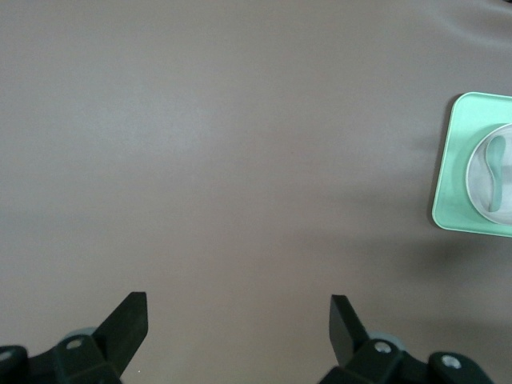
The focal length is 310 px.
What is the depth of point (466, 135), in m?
0.60
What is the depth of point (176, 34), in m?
0.58
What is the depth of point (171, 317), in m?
0.64
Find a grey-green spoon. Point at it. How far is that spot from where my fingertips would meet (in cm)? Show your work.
Where the fingertips would meet: at (239, 312), depth ≈ 16.4 cm
Grey-green spoon: at (494, 151), depth ≈ 57.6 cm
Forward = object depth - fingertip depth = 57.6 - 16.4 = 41.2 cm
Right of the fingertips ≈ 45.3 cm
Down from the fingertips ≈ -14.5 cm
Total distance = √(forward² + right² + down²) = √(41.2² + 45.3² + (-14.5)²) = 62.9 cm
